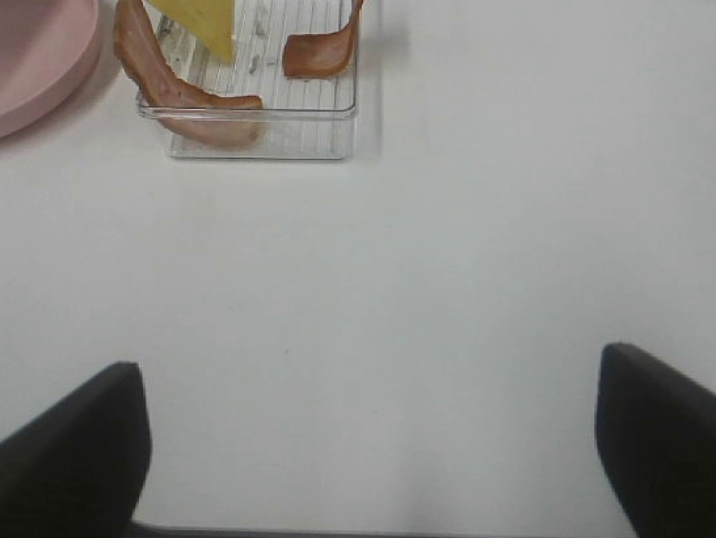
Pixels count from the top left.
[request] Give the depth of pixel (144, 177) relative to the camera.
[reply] It's 41.8 cm away.
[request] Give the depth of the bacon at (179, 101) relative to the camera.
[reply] It's 39.9 cm away.
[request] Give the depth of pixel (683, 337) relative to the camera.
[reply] It's 36.1 cm away.
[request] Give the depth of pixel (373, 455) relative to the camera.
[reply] It's 32.9 cm away.
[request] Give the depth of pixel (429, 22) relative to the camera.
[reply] It's 49.5 cm away.
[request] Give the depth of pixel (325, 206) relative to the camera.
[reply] It's 40.6 cm away.
